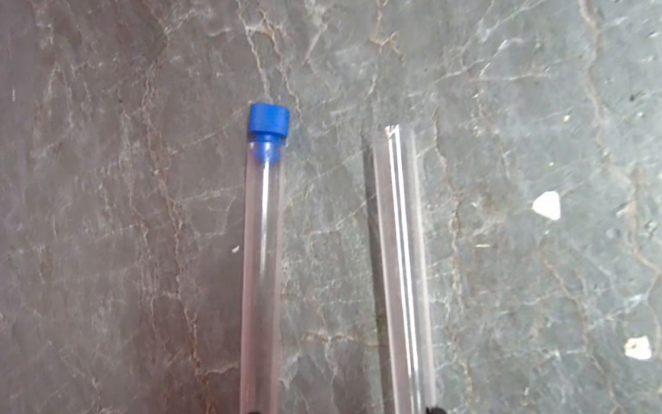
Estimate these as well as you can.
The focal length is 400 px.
A string stretched from the spot at x=269, y=208 to the spot at x=254, y=86 would measure 5 cm.
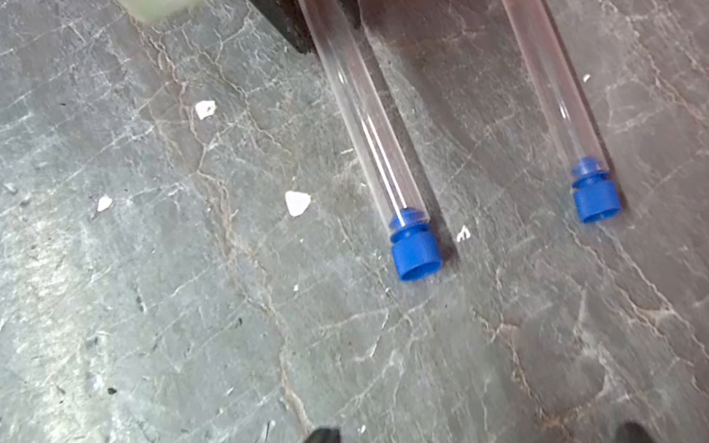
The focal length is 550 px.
A string stretched from the spot at x=693, y=409 to the spot at x=134, y=104 would measure 22 cm.
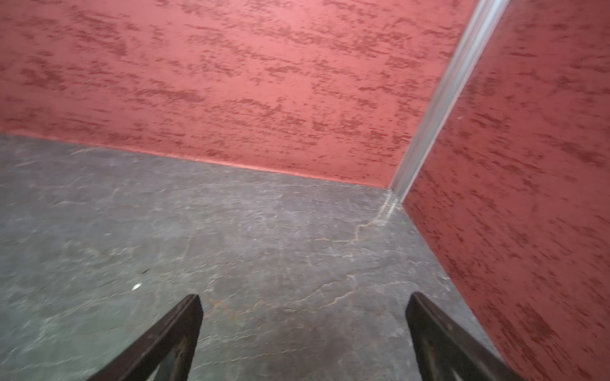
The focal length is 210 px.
A string stretched from the spot at x=515, y=209 to the spot at x=168, y=357 would measure 43 cm.
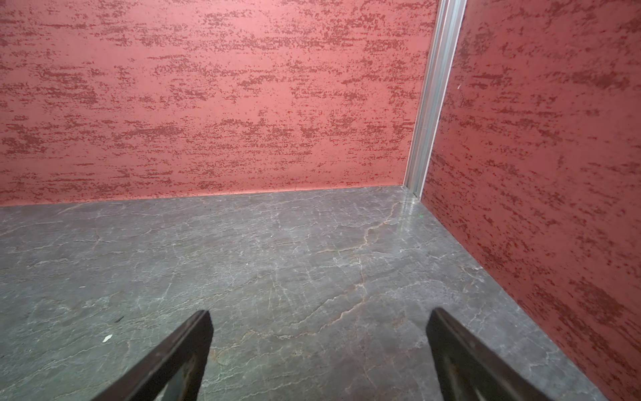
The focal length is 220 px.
A string stretched from the spot at x=240, y=119 to the spot at x=388, y=178 would measure 35 cm.
